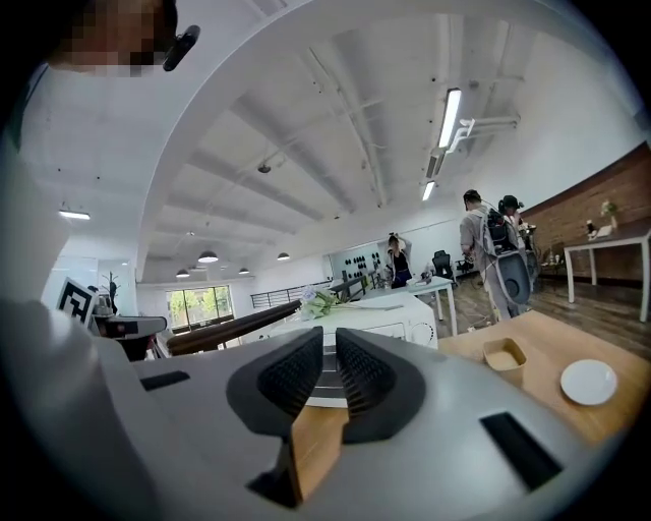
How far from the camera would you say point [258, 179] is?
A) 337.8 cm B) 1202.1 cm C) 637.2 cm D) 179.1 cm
A
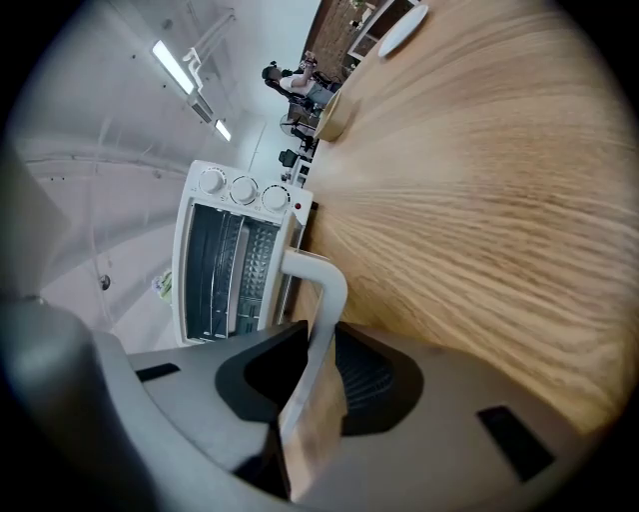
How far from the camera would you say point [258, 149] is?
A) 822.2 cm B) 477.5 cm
B
